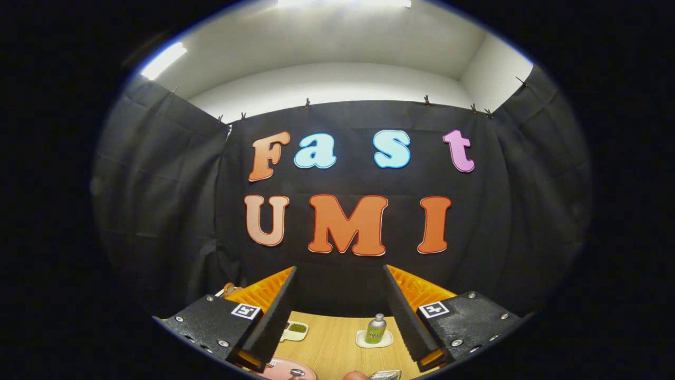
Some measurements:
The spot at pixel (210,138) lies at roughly 85.5 centimeters from the camera.
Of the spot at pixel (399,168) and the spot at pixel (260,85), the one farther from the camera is the spot at pixel (260,85).
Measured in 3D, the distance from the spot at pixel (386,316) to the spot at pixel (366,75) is 232.0 centimeters.
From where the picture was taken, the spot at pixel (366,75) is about 139.9 centimeters away.
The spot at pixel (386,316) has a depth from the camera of 65.1 centimeters.
